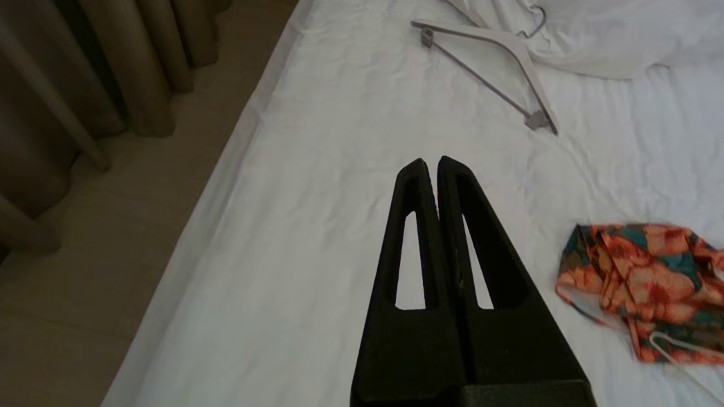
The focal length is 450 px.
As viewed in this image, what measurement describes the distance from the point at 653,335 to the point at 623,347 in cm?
5.4

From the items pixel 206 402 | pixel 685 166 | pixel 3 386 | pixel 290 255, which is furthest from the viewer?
pixel 3 386

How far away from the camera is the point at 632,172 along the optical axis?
0.930 m

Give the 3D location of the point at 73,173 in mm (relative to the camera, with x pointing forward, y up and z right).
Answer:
(1506, 99, -933)

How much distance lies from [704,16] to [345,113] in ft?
2.922

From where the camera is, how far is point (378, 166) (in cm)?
88.4

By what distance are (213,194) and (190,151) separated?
891 millimetres

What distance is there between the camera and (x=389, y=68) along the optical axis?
102.1 centimetres

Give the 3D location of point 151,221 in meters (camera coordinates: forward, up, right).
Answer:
(1.452, -0.054, -0.657)

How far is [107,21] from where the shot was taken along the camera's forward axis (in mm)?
1212

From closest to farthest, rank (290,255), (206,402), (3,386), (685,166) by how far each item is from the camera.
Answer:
(206,402)
(290,255)
(685,166)
(3,386)

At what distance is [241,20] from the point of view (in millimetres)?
2050

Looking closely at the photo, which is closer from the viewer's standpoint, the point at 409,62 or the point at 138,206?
the point at 409,62

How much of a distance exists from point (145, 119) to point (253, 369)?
113.5 centimetres

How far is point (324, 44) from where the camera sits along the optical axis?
103.3 centimetres

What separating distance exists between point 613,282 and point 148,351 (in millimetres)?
753

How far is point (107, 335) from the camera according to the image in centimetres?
125.9

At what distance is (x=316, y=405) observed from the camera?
0.654 metres

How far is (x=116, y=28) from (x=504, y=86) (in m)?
1.029

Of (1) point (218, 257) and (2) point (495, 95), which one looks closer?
(1) point (218, 257)

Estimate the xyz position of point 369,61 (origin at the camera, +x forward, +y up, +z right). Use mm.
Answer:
(1026, 327, 19)

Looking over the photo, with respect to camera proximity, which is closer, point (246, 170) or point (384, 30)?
point (246, 170)

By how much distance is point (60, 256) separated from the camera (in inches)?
53.33
